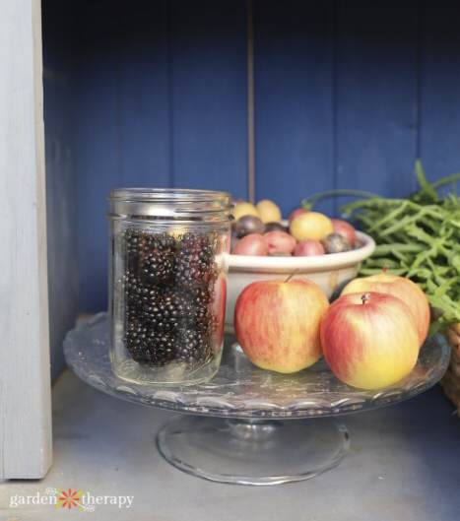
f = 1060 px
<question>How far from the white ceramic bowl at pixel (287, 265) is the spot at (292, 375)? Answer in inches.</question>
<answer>Approximately 3.4in.</answer>
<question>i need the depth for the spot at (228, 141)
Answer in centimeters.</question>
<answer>Approximately 99.0cm.</answer>
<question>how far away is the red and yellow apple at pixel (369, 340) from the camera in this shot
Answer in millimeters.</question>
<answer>Approximately 703mm.</answer>
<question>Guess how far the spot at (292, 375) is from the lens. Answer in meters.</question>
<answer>Approximately 0.759m.</answer>
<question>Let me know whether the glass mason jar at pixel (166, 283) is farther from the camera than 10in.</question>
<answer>Yes.</answer>
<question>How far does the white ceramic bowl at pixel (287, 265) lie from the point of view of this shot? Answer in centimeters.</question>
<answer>Approximately 79.5cm.</answer>
